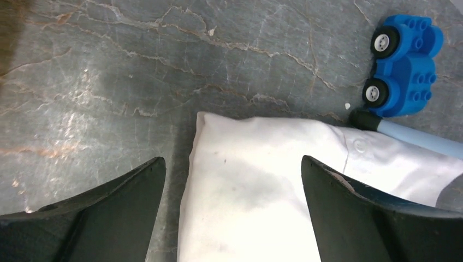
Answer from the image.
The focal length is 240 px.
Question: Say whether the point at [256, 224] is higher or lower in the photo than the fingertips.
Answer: Lower.

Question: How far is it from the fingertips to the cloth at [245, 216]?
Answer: About 0.057 m.

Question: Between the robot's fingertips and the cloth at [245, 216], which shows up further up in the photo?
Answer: The robot's fingertips.

